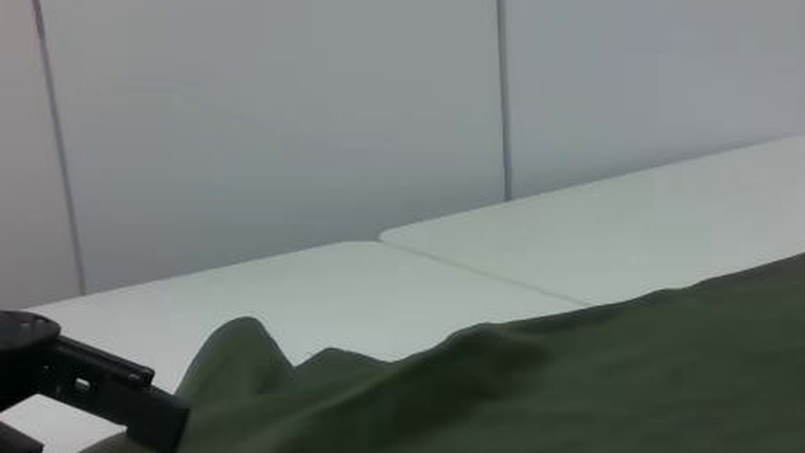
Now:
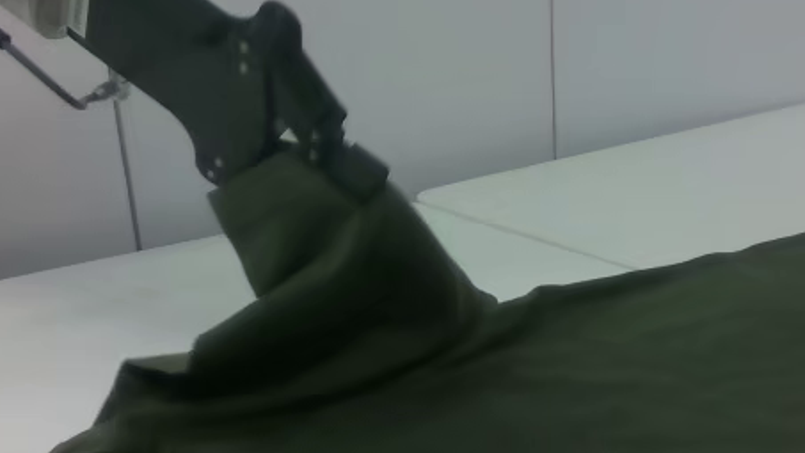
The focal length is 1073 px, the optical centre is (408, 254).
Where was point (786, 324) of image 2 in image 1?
[727, 356]
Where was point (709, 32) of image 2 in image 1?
[660, 77]
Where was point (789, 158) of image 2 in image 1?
[736, 198]
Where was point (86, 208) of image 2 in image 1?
[55, 249]
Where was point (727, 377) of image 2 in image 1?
[670, 407]
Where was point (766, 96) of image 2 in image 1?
[715, 138]
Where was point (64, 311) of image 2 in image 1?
hidden
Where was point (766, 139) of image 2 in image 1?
[715, 179]
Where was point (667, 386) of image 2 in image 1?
[614, 416]
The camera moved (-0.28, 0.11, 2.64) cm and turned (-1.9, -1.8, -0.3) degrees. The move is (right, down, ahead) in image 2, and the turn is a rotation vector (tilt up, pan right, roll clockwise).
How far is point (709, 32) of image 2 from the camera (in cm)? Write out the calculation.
Same point in image 1: (660, 77)
Lens distortion: small
Without the rotation = (660, 77) rotated by (1.9, 1.8, 0.3) degrees = (699, 40)
Disparity in x = 699 − 709 = -10 px
Pixels from centre = 699 − 408 = 291 px
Depth = (focal length × move right − pixels from centre × move ahead) / disparity = (1073 × (-0.28) − 291 × 2.64) / (-10) = (-300.44 − 768.24) / (-10) = -1068.68 / (-10) = 106.9 cm
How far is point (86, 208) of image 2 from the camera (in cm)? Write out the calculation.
Same point in image 1: (55, 249)
Lens distortion: small
Without the rotation = (55, 249) rotated by (1.9, 1.8, 0.3) degrees = (92, 212)
Disparity in x = 92 − 86 = 6 px, too small to triangulate
Estimated depth ≈ 82.2 cm
